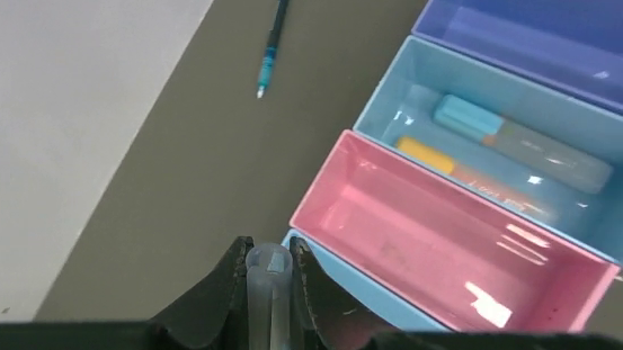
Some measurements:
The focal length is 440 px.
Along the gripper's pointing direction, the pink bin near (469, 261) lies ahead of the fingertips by 8.3 centimetres.
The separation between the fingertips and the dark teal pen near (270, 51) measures 29.1 centimetres.
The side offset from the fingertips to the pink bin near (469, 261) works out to 14.2 centimetres to the right.
